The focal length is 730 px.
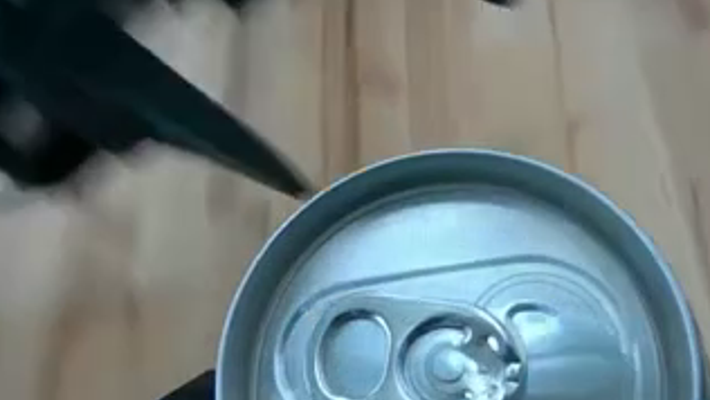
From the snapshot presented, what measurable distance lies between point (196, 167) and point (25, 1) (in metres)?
0.283

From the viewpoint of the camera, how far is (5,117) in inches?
8.05

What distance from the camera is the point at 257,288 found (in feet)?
0.292

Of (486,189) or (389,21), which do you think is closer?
(486,189)

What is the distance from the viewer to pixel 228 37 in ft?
1.808

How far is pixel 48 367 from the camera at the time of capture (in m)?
0.414

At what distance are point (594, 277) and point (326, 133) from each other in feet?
1.249

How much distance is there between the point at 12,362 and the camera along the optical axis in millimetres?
424

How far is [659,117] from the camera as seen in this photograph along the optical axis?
384 mm

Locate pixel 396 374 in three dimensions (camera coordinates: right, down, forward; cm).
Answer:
(0.5, 1.9, 7.9)

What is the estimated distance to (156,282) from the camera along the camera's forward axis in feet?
1.399

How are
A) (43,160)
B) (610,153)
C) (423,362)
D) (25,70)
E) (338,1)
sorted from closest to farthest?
(423,362) → (25,70) → (43,160) → (610,153) → (338,1)

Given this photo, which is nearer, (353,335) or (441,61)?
(353,335)

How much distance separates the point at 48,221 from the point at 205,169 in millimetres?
115

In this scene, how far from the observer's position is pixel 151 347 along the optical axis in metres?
0.398

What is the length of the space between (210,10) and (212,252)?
235mm

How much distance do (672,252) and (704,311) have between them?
34mm

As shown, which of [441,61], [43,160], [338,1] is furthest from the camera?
[338,1]

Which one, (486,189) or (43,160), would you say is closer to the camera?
(486,189)

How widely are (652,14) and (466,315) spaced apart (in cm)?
40.5

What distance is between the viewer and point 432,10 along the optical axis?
1.632 feet

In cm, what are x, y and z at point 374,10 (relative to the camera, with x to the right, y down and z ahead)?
(1.4, -12.9, 51.8)

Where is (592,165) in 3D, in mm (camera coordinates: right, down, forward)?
(124, -18, 380)
